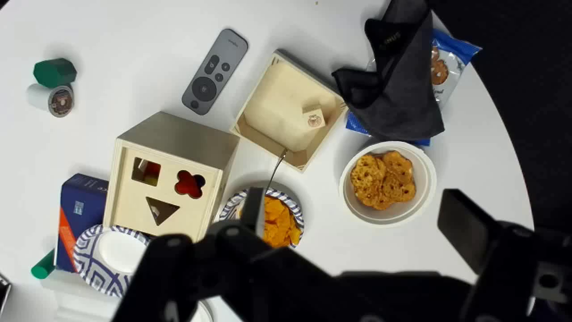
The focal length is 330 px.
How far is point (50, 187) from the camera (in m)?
0.604
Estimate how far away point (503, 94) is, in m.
1.160
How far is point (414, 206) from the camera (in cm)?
54.5
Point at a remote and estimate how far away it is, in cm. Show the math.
Position in the image: (223, 58)
Edges: (191, 109), (237, 34)
Apparent span = √((237 − 191)² + (109 − 34)²) = 88 px
True span ≈ 13.9 cm
Distance from the camera = focal length × true span / apparent span = 330 × 13.9 / 88 = 52.1 cm
